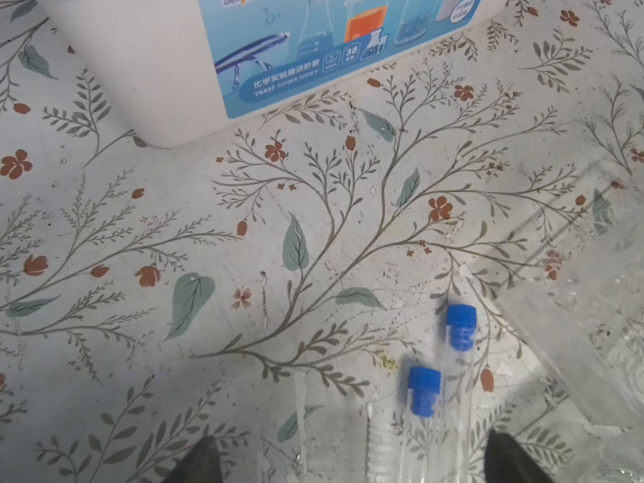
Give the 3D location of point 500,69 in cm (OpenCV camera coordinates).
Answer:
(13.2, -11.8, 26.9)

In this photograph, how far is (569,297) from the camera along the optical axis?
207 millimetres

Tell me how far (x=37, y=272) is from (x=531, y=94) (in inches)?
12.60

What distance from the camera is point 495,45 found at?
277 millimetres

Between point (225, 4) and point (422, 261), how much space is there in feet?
0.50

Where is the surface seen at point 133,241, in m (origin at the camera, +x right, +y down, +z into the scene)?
(-0.100, 0.000, 0.214)

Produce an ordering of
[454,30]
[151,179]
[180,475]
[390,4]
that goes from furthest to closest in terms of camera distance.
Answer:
1. [454,30]
2. [151,179]
3. [390,4]
4. [180,475]

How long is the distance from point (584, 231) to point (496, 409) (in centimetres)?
11.9

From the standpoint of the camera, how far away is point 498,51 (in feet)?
0.90

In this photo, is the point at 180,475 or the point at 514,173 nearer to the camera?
the point at 180,475

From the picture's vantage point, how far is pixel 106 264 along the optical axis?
0.21 metres

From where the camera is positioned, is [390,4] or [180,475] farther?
[390,4]

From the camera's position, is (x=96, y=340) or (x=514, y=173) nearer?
(x=96, y=340)

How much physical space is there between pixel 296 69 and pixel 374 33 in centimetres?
5.1

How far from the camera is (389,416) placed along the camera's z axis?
0.610ft

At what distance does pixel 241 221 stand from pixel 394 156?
3.98 inches

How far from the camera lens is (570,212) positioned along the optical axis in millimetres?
228

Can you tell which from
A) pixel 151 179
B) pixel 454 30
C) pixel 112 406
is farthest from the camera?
pixel 454 30

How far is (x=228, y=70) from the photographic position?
0.19 meters

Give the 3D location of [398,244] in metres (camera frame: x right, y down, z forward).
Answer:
(0.046, 0.002, 0.218)

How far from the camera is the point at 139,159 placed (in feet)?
0.76

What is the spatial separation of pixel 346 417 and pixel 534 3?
32.6cm

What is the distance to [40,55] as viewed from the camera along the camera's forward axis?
0.837 feet
